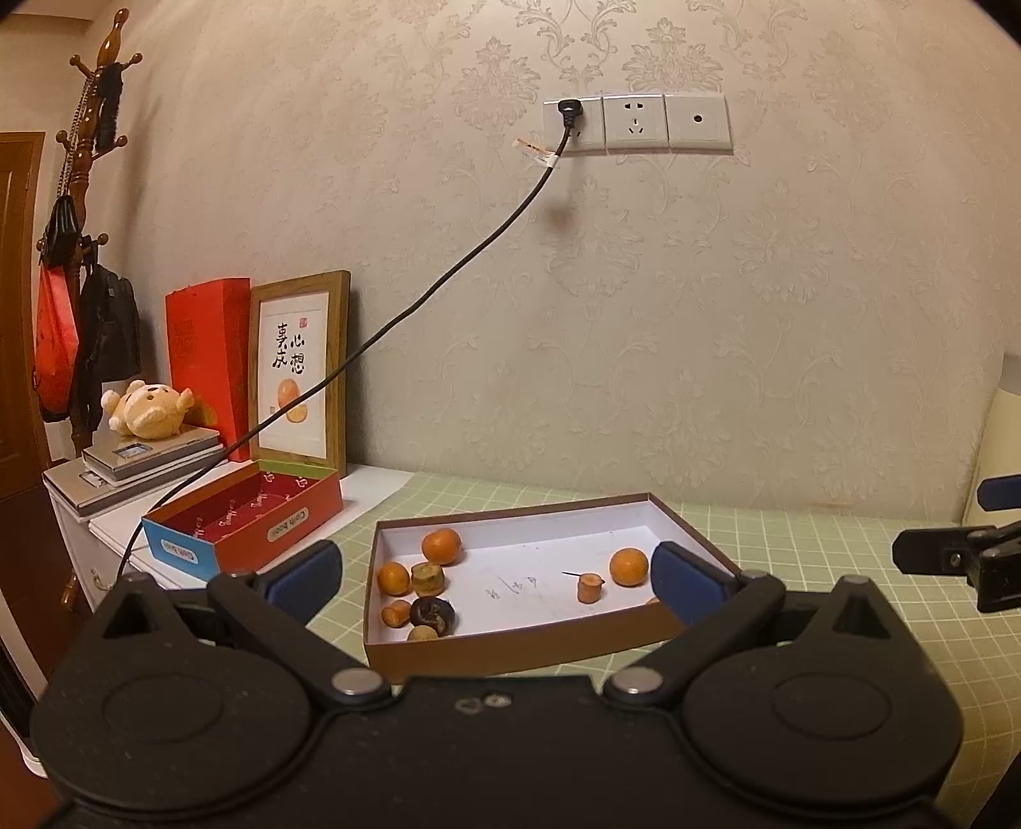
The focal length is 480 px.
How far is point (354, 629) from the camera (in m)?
0.390
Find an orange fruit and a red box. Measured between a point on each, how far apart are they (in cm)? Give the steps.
Orange fruit: pixel (441, 548), depth ≈ 48.7 cm
Red box: pixel (207, 317), depth ≈ 79.4 cm
Difference across the image ≈ 62.3 cm
Depth difference = 79.4 - 48.7 = 30.7 cm
Straight-line distance = √(difference across the image² + depth difference²) = √(62.3² + 30.7²) = 69.5 cm
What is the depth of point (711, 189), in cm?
52.0
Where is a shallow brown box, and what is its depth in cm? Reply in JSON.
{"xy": [487, 597], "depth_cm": 44.1}
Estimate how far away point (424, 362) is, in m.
0.747
